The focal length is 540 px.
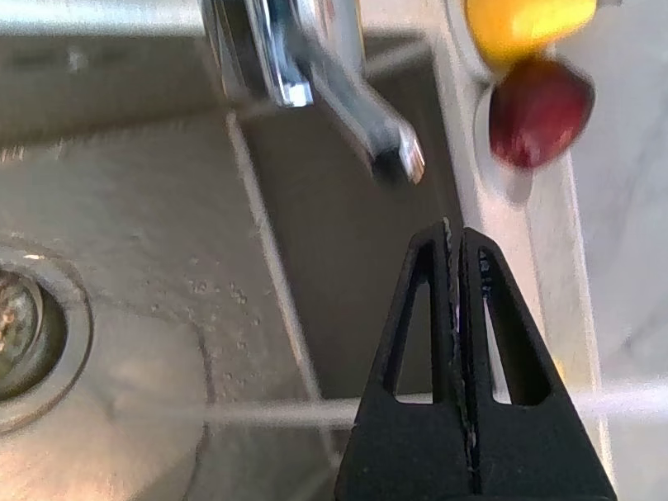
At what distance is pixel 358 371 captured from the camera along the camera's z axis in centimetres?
53.0

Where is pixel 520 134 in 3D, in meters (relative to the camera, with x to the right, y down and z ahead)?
(0.139, -0.086, 0.383)

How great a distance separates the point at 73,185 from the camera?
0.40 meters

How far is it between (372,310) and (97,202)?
0.804ft

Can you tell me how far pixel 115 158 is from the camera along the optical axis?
433mm

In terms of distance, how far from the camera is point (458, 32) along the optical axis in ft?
1.32

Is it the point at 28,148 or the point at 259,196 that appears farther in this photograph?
the point at 259,196

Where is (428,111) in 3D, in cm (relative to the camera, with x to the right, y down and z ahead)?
(7.5, -10.9, 41.6)

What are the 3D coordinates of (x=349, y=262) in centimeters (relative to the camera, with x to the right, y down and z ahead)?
(1.7, 1.2, 50.1)

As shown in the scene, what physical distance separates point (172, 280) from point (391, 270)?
0.19m

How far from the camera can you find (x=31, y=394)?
36.2 cm

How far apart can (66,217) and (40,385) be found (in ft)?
0.38

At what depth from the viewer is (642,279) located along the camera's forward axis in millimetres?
480

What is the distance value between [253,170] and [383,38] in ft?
0.68

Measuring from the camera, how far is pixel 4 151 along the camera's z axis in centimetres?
36.5

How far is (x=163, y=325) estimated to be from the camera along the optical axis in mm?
446

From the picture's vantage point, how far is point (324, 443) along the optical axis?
0.56 meters

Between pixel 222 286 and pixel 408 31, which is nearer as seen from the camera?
pixel 408 31

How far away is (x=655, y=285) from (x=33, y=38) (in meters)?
0.51

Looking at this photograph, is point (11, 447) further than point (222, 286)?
No

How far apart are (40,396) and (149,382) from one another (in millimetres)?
79
